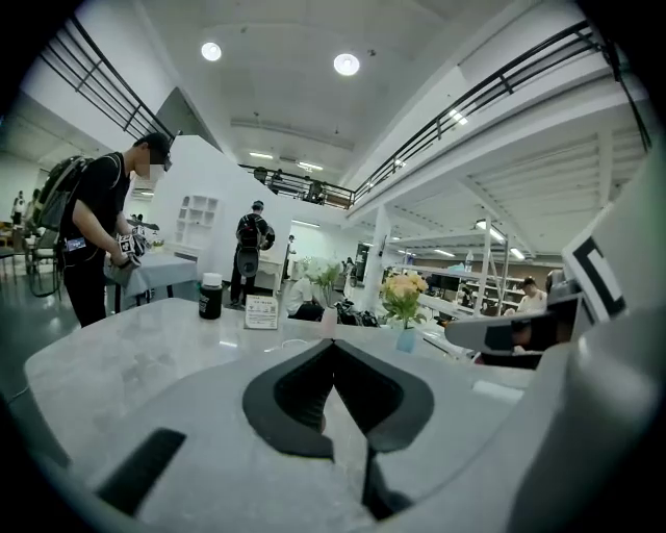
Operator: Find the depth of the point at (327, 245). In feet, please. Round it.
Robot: 18
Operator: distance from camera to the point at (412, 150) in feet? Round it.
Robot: 9
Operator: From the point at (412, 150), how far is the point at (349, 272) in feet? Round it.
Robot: 12
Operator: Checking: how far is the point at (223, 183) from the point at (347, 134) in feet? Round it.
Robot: 14
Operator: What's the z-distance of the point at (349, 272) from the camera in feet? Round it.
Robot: 16
